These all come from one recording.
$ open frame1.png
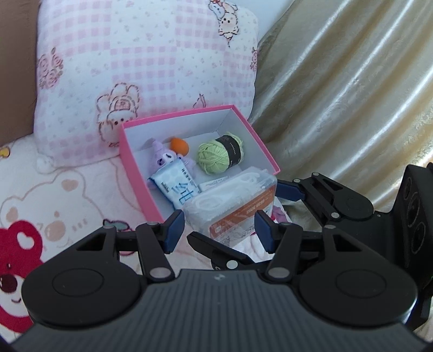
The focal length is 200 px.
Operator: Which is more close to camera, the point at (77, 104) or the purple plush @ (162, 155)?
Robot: the point at (77, 104)
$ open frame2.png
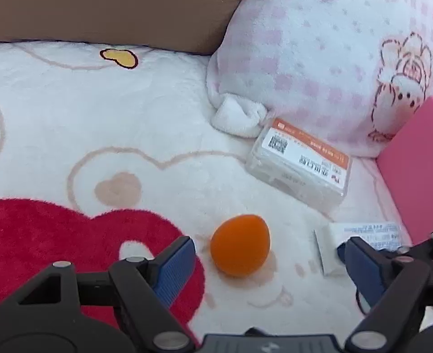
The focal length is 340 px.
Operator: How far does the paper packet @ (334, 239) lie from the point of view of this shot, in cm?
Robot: approx. 25.6 centimetres
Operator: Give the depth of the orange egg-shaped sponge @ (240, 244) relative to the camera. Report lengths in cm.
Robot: approx. 21.3 centimetres
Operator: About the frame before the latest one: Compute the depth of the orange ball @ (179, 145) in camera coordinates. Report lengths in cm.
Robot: approx. 45.3 centimetres
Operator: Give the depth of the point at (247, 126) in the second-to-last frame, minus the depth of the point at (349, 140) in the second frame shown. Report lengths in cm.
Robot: 13.5 centimetres
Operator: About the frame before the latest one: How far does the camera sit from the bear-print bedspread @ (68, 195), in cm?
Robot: approx. 31.2 centimetres
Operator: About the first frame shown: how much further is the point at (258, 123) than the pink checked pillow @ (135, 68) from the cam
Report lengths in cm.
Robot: approx. 52.7 centimetres
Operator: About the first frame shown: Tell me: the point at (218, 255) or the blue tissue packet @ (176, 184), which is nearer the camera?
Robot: the point at (218, 255)
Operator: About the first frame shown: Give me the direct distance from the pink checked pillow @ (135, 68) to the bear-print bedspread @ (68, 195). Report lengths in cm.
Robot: approx. 28.7 centimetres
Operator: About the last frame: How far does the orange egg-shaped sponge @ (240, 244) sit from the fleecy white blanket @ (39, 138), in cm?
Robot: approx. 17.2 centimetres
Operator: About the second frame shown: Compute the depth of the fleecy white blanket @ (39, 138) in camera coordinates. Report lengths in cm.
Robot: approx. 23.8 centimetres
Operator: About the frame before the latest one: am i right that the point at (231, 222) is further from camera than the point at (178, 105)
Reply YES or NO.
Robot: NO
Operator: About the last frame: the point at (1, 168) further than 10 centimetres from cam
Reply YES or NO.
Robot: YES
